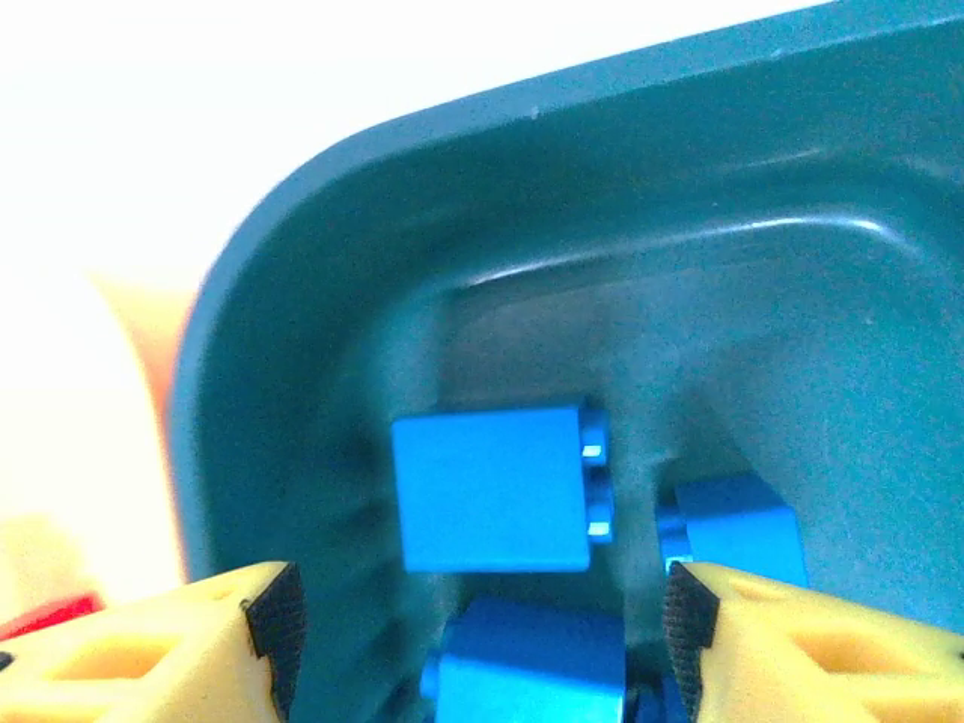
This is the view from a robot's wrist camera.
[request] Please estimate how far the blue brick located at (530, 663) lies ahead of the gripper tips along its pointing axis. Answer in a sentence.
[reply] The fingertips would draw even with the blue brick located at (530, 663) after a forward move of 1.4 cm.
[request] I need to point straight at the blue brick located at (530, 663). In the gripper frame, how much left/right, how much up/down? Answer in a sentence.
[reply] To line the gripper up with the blue brick located at (530, 663) in its own frame, it should move 1.0 cm right and 3.6 cm down.
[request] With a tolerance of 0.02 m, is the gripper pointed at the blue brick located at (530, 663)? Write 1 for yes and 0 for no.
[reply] 0
